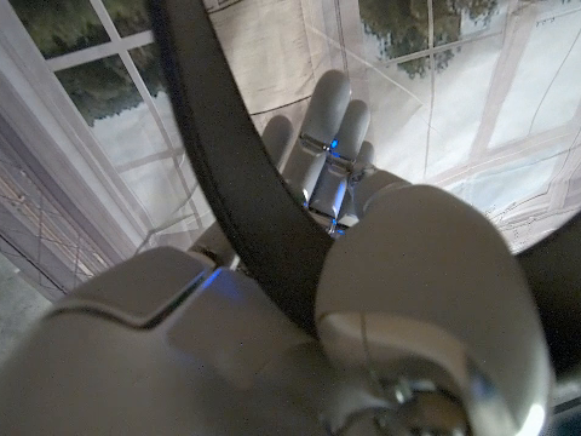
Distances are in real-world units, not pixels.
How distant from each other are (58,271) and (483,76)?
670mm

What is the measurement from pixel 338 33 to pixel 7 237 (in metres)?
0.519

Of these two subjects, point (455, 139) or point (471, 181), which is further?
point (471, 181)

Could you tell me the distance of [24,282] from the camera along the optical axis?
1.903 ft

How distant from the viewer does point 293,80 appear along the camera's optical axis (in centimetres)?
33.6

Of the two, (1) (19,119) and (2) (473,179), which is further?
(2) (473,179)

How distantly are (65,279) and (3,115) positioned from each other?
240 mm

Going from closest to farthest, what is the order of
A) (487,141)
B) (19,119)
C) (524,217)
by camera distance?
(19,119) → (487,141) → (524,217)

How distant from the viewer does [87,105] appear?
1.158 feet

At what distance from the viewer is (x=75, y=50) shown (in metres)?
0.323

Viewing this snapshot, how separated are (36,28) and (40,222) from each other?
0.234 metres

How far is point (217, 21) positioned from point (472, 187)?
1.432 ft

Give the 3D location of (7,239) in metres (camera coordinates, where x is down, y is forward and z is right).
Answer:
(0.029, 0.412, -0.404)

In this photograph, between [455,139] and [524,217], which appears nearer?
[455,139]

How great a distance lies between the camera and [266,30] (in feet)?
1.019

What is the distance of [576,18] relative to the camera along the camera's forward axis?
30.2 cm

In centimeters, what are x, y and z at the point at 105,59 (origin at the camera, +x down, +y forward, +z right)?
(-16.8, 33.1, -21.2)

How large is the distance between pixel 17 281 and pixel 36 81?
0.428 meters

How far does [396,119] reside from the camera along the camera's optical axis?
340 mm

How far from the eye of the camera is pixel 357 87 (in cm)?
33.2

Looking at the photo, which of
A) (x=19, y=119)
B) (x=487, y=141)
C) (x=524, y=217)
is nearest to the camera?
(x=19, y=119)

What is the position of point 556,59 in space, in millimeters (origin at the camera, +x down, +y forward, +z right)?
(-189, 334, 345)

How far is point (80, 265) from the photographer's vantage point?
0.460 metres
